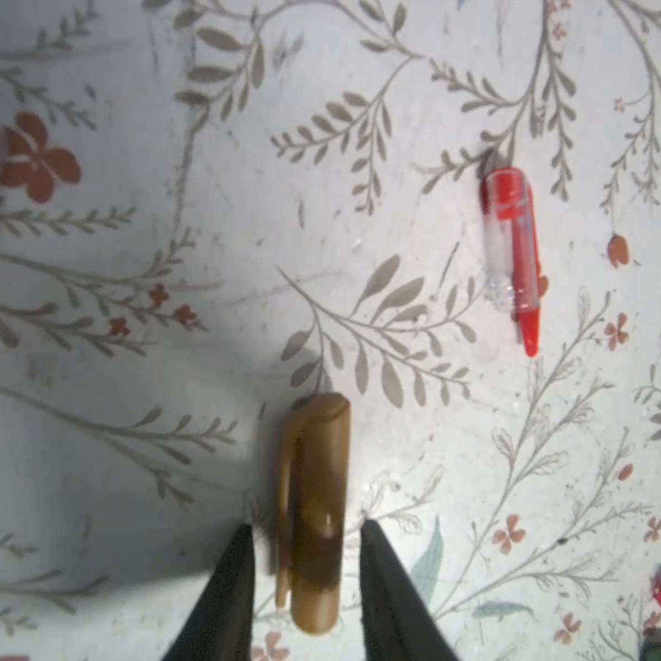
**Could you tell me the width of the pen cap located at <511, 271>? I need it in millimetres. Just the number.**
13

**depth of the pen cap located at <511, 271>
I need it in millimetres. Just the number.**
105

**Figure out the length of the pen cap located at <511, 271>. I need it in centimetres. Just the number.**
4

